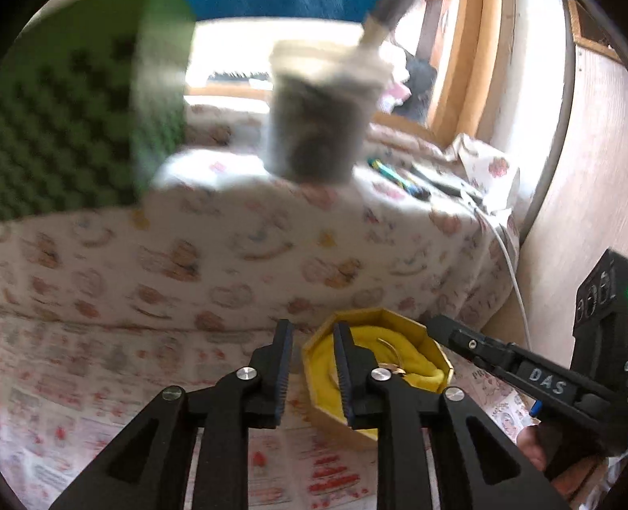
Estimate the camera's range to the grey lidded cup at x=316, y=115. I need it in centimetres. Roughly 14.4 cm.
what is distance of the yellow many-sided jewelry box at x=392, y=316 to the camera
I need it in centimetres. Close to 22.2 cm.
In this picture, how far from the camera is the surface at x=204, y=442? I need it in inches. The depth is 1.8 in.
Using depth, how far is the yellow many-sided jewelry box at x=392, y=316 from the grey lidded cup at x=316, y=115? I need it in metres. ~0.184 m
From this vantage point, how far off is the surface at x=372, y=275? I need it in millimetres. Close to 220 mm.
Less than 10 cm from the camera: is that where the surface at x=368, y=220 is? No
